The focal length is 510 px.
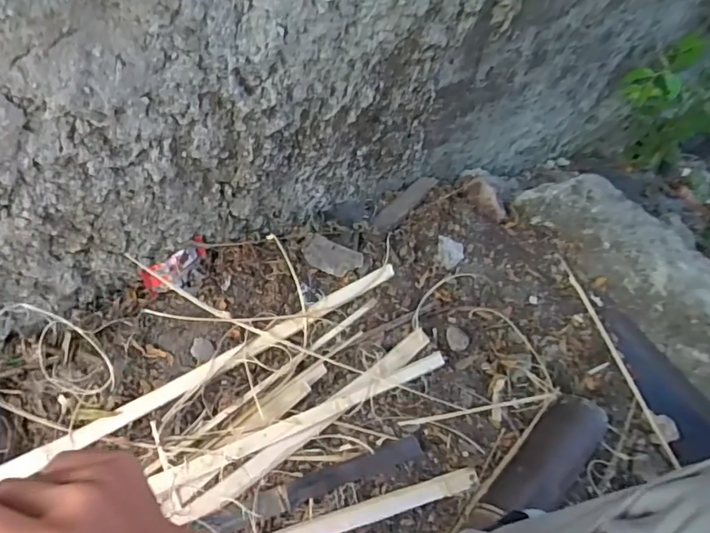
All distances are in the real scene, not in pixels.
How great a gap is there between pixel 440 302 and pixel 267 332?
342 millimetres

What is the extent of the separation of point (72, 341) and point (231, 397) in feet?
0.866

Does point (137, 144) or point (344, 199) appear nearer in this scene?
point (137, 144)

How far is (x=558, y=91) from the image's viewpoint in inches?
52.02

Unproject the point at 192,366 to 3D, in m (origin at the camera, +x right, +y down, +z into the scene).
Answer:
(-0.269, 0.164, 0.807)

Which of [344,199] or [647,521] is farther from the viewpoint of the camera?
[344,199]

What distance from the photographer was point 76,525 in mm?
217

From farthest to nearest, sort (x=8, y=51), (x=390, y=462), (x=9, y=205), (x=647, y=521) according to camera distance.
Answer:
(x=390, y=462), (x=9, y=205), (x=8, y=51), (x=647, y=521)

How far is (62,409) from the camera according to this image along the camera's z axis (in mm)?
708

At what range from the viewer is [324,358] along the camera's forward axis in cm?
85.6

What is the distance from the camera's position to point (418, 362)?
2.967 feet

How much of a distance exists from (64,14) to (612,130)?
1761 millimetres

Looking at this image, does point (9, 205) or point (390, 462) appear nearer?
point (9, 205)

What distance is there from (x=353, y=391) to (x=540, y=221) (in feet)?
1.974

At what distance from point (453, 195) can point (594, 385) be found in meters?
0.450

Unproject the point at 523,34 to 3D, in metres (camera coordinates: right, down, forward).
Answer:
(0.318, -0.447, 1.042)

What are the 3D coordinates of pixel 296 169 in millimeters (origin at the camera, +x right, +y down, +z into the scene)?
(-105, -168, 879)

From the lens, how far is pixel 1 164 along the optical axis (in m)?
0.552

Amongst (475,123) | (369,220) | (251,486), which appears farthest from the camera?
(475,123)

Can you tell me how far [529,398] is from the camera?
946 millimetres

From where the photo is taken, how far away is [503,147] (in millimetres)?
1349

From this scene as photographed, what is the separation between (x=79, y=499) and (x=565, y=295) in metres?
1.011

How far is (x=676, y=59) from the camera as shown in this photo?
5.066 ft
